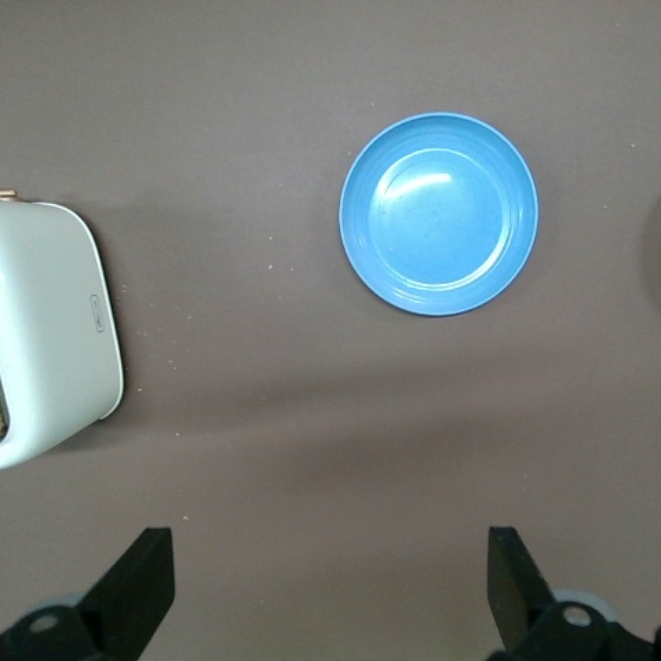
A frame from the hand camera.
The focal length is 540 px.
### From this photo, how wide is the blue plate at pixel (439, 193) (cm)?
19.9 cm.

